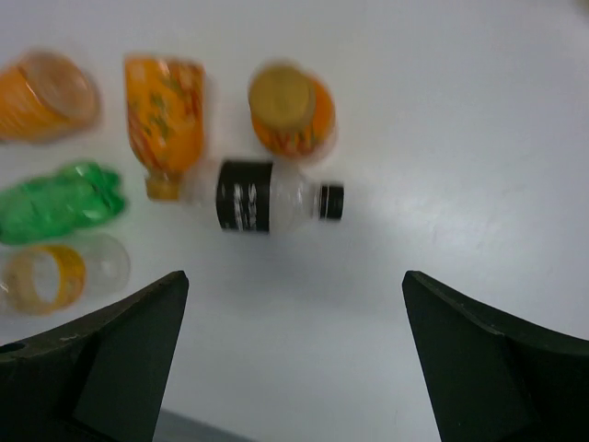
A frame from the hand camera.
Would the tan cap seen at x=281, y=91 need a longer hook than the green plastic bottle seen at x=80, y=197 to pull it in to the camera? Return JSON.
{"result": "no"}
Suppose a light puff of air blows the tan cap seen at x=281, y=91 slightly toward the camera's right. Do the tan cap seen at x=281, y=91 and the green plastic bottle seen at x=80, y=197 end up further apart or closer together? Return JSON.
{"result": "further apart"}
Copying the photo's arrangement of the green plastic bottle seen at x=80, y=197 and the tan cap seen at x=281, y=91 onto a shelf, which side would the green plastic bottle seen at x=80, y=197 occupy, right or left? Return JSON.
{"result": "left"}
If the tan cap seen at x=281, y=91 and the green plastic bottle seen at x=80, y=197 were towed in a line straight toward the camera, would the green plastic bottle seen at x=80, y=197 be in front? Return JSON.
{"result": "no"}
